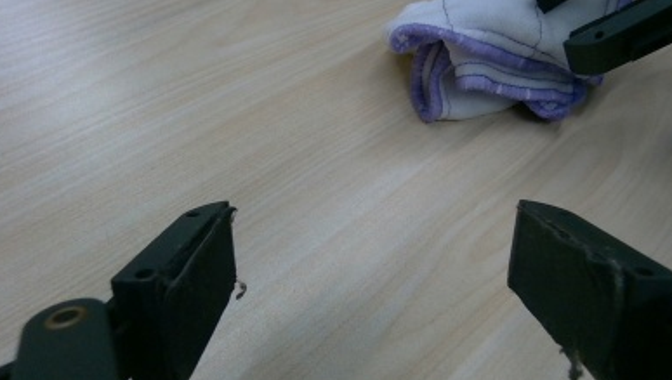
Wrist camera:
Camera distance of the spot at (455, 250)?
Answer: Around 0.153 meters.
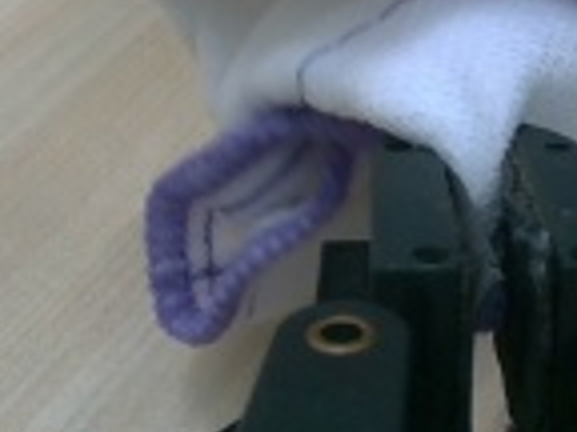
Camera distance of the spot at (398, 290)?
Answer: Around 0.075 meters.
